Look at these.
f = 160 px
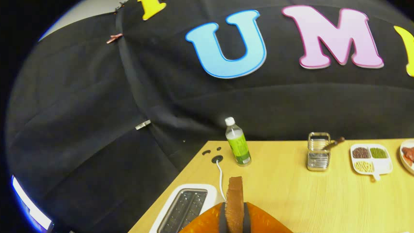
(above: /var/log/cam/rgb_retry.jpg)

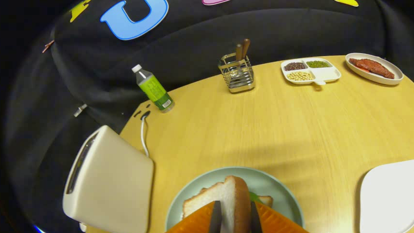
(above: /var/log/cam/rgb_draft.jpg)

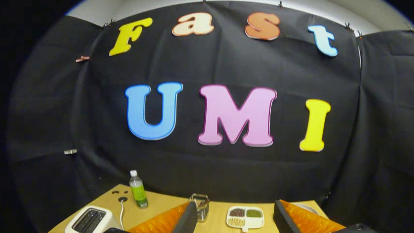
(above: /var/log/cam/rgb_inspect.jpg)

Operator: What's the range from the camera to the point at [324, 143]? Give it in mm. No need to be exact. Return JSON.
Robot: {"estimate_mm": 694}
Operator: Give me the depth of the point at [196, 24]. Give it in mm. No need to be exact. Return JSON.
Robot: {"estimate_mm": 809}
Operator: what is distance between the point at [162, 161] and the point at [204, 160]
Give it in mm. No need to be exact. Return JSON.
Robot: {"estimate_mm": 235}
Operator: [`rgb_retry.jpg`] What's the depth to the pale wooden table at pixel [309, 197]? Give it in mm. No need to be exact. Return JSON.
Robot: {"estimate_mm": 310}
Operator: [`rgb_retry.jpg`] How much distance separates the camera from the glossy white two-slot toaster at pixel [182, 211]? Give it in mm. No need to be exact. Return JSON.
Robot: {"estimate_mm": 260}
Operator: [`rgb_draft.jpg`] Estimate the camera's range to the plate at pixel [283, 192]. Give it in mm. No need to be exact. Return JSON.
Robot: {"estimate_mm": 165}
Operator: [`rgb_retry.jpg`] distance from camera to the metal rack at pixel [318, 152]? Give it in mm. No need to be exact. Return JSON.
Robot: {"estimate_mm": 388}
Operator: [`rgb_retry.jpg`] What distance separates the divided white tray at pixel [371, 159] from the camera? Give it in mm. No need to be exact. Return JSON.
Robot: {"estimate_mm": 285}
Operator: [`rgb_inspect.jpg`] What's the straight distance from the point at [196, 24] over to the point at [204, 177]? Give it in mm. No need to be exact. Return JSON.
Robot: {"estimate_mm": 998}
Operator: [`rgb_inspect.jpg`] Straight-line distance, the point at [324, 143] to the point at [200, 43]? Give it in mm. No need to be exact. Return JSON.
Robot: {"estimate_mm": 945}
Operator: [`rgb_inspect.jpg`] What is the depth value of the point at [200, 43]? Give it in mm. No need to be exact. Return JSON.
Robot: {"estimate_mm": 792}
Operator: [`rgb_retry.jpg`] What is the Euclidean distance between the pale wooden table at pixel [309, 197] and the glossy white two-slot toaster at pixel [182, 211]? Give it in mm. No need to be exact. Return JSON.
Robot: {"estimate_mm": 342}
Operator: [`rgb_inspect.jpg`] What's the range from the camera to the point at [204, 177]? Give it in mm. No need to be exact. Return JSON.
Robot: {"estimate_mm": 756}
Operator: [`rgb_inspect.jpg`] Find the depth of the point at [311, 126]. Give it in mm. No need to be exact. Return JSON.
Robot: {"estimate_mm": 704}
